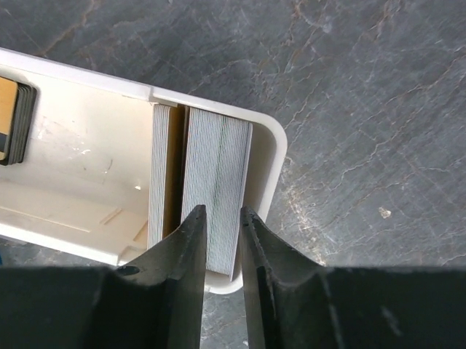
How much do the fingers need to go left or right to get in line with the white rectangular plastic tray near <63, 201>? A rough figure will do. 11 centimeters left
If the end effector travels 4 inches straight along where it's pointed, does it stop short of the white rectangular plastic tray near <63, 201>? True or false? false
